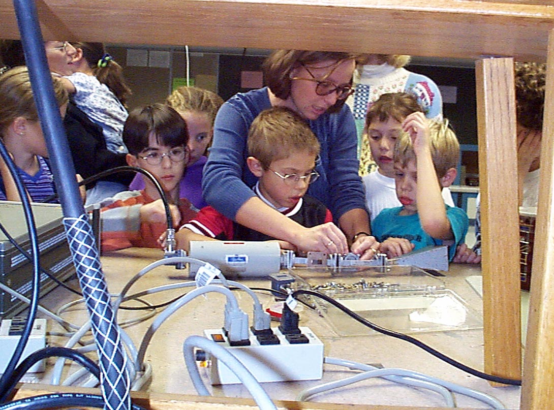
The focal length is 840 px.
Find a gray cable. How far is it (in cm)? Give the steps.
Position in the image: (151, 267)
Edge pixels: (113, 303), (193, 257)
Size in pixels = sqrt((193 - 113)^2 + (303 - 257)^2) = 92 px
Physical size ≈ 19.6 cm
Distance from the camera = focal length * physical size / size in pixels = 840 * 19.6 / 92 = 179.0 cm
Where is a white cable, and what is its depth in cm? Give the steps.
Position in the image: (355, 379)
Edge pixels: (297, 396), (451, 397)
Size in pixels = sqrt((451 - 297)^2 + (397 - 396)^2) = 154 px
Physical size ≈ 28.2 cm
Distance from the camera = focal length * physical size / size in pixels = 840 * 28.2 / 154 = 153.8 cm
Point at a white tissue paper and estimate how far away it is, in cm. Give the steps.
Position in the image: (441, 312)
Edge pixels: (409, 314), (465, 311)
Size in pixels = sqrt((465 - 409)^2 + (314 - 311)^2) = 56 px
Physical size ≈ 13.1 cm
Distance from the camera = focal length * physical size / size in pixels = 840 * 13.1 / 56 = 196.5 cm
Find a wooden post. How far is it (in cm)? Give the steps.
Position in the image: (500, 218)
Edge pixels: (496, 58), (504, 375)
Size in pixels = sqrt((504 - 496)^2 + (375 - 58)^2) = 317 px
Physical size ≈ 58.2 cm
Distance from the camera = focal length * physical size / size in pixels = 840 * 58.2 / 317 = 154.2 cm
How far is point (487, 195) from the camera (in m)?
1.540
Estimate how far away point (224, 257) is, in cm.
241.9
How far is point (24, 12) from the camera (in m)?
1.123
